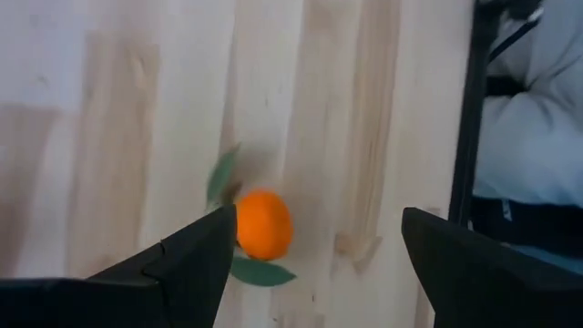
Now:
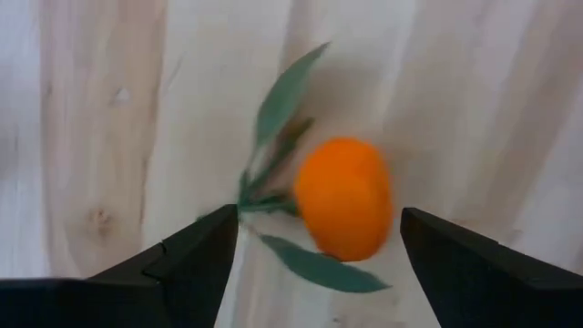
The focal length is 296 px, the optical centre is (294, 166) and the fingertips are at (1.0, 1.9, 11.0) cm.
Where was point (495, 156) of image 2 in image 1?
[351, 193]
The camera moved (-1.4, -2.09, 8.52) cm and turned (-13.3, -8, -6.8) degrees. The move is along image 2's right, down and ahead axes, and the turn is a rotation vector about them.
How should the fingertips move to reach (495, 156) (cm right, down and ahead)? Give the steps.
Same point in image 1: (351, 193)
Lens distortion: small
With the camera's turn undone = (351, 193) rotated by (13.3, 8, 6.8) degrees = (396, 133)
Disparity in x = 396 - 495 = -99 px
Pixels from centre = 396 - 294 = 102 px
Depth = (focal length * move right - pixels from centre * move ahead) / disparity = (296 * (-1.4) - 102 * 8.52) / (-99) = (-414.4 - 869.04) / (-99) = -1283.44 / (-99) = 13.0 cm
Right of the camera: about 9.0 cm
Down from the camera: about -0.5 cm
Offset = (right, down, depth) - fingertips = (9.0, -0.5, 13.0) - (1.0, 1.9, 11.0) = (8.0, -2.4, 2.0) cm
Between the fingers? no
